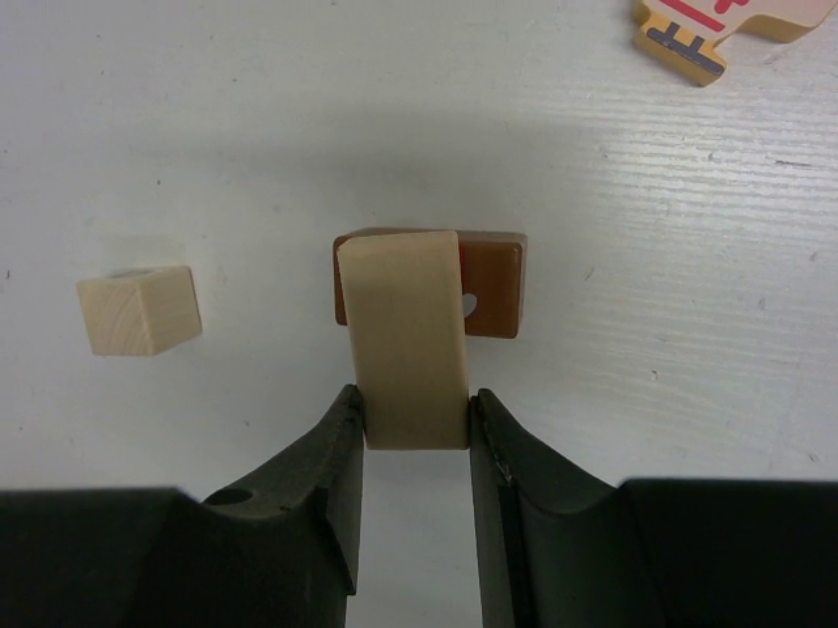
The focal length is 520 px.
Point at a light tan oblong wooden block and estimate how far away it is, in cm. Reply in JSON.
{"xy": [402, 291], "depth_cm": 13.0}
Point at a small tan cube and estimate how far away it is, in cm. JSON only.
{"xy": [140, 313], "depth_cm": 19.0}
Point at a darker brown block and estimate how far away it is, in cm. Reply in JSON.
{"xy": [492, 255], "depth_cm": 15.3}
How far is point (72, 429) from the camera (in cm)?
25.5
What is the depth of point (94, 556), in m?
0.032
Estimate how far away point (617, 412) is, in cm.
18.5
